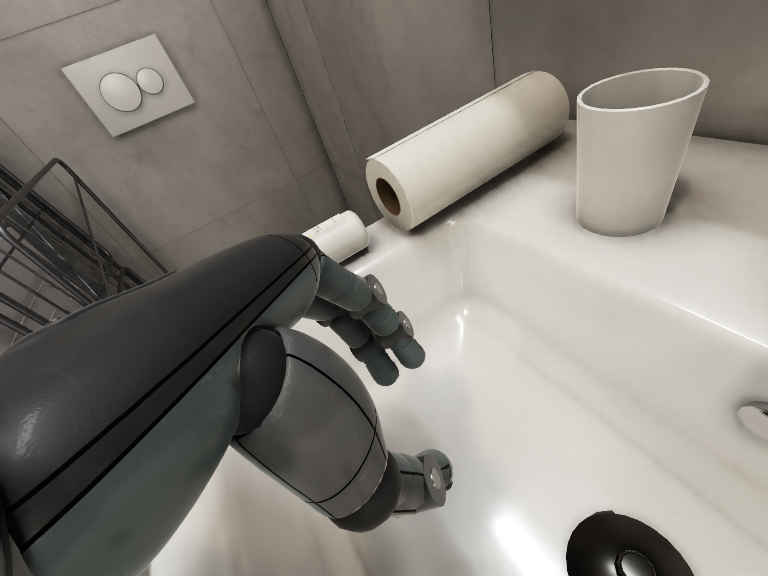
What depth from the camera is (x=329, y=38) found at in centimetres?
83.3

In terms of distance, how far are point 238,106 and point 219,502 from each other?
4.033 ft

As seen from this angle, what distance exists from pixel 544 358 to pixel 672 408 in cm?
8.9

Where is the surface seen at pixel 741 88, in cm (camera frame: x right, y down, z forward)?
(28.2, -15.8, 28.2)

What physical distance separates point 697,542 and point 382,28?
77.0 centimetres

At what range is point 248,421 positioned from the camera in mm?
82

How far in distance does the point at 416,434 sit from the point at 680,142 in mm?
265

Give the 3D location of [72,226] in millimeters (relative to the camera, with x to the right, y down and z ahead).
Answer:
(-868, -171, 994)

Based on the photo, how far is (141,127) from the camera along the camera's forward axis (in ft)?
3.43

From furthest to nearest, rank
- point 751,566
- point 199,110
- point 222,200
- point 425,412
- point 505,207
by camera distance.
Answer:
point 222,200 → point 199,110 → point 505,207 → point 425,412 → point 751,566

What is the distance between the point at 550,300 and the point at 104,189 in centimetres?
128.7

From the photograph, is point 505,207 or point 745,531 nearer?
point 745,531

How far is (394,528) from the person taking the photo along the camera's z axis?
245 mm

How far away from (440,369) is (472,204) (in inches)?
6.28

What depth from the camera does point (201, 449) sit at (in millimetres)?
65

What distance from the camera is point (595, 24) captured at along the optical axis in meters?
0.35

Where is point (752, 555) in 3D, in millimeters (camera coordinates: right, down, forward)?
(195, 141, 189)

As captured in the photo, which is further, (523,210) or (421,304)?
(421,304)

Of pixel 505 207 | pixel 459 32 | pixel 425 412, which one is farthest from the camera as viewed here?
pixel 459 32

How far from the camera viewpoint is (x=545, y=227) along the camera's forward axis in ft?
0.94

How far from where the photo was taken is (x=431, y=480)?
0.14m

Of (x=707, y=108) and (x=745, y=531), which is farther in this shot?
(x=707, y=108)

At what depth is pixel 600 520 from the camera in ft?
0.70
